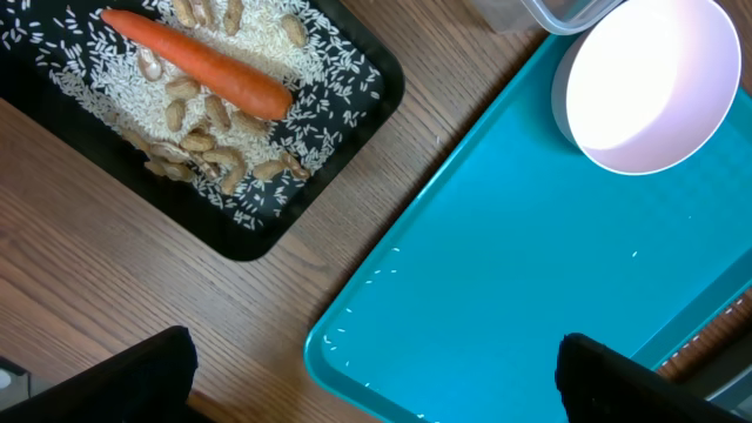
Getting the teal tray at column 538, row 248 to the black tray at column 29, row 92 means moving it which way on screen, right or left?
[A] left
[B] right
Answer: A
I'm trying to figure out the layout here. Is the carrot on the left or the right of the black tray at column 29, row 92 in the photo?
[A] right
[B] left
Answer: A
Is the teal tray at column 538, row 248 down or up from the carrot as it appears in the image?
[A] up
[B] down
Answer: B
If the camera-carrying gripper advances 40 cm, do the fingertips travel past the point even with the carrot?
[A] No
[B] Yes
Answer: B
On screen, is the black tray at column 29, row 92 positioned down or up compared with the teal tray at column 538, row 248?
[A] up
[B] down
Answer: A
